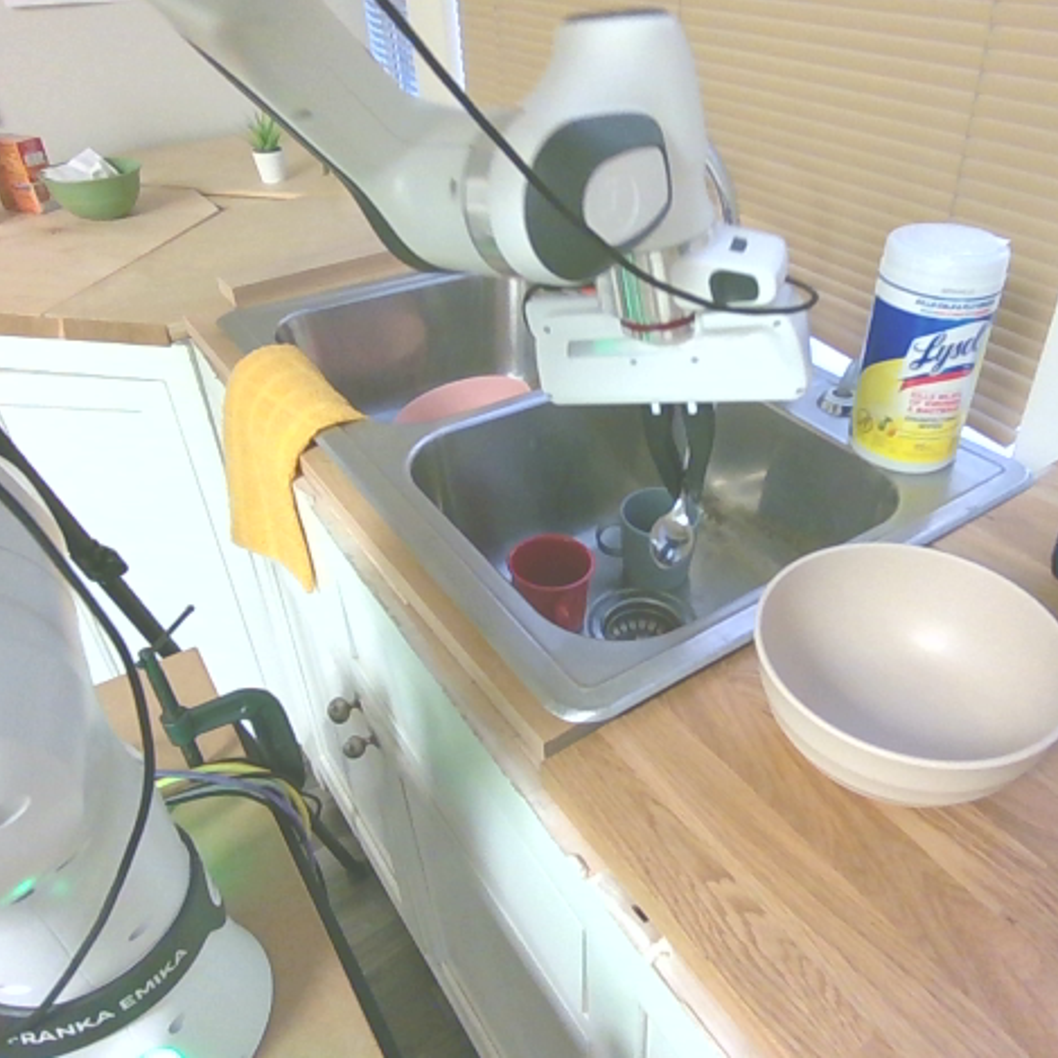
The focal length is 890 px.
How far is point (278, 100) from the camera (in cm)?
44.9
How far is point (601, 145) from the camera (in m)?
0.462
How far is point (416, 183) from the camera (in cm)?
51.1
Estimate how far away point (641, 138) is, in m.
0.479
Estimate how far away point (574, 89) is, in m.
0.476
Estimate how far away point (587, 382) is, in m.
0.661
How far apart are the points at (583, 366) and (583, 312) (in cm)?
4.3
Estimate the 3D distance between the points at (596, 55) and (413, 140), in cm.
11.4
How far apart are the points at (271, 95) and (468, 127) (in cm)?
10.5
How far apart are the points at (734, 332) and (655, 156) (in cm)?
14.9
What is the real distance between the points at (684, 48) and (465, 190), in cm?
15.5
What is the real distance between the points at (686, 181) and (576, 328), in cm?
13.5
